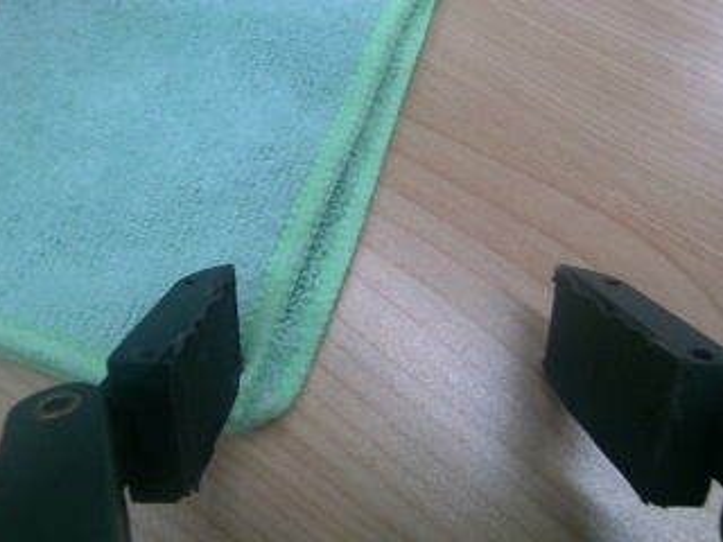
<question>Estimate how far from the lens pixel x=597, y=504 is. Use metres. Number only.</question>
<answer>0.096</answer>
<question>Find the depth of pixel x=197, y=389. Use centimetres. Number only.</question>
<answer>7.0</answer>
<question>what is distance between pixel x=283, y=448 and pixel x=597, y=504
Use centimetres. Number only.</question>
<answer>6.3</answer>
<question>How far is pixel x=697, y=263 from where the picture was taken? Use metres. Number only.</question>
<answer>0.116</answer>
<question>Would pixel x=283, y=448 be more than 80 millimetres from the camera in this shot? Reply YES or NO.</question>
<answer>YES</answer>
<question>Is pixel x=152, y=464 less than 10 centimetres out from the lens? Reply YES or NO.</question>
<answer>YES</answer>
